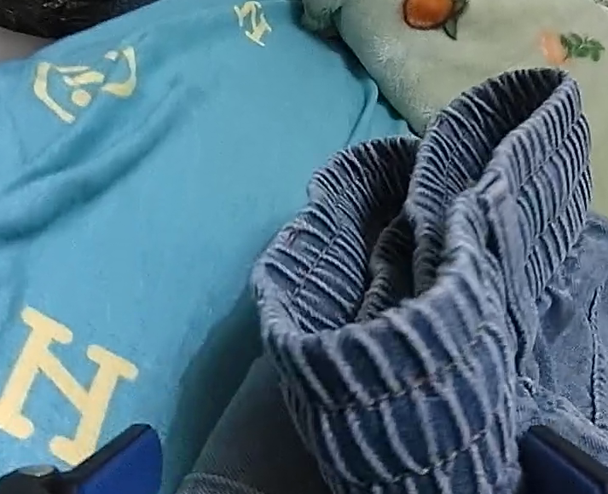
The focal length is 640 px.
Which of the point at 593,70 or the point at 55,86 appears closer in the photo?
the point at 55,86

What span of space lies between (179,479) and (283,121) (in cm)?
25.8

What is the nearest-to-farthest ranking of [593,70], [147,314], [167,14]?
[147,314]
[167,14]
[593,70]

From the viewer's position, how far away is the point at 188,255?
246 mm

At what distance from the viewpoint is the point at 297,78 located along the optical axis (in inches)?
17.60

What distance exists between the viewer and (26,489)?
9.0 centimetres

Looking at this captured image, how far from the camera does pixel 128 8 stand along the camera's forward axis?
2.380ft

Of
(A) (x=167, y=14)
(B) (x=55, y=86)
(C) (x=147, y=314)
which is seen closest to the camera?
(C) (x=147, y=314)

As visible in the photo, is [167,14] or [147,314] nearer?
[147,314]

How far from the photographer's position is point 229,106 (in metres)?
0.353

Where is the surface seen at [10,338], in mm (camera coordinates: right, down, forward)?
(-86, 25, 170)

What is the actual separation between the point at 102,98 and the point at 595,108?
1.452 ft

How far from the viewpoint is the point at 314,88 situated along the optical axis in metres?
0.455

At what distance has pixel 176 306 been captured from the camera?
223mm

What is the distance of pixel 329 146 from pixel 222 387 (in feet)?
0.750

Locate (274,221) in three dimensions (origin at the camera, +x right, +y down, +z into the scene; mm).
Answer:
(-14, -12, 302)

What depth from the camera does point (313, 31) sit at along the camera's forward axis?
1.750 feet

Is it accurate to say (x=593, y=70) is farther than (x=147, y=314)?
Yes

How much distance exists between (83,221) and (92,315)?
0.040 m

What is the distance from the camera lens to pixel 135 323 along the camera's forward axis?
0.205 meters

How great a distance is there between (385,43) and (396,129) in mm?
75

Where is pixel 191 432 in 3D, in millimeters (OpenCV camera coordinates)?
(-36, 58, 191)

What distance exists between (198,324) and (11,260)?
72mm
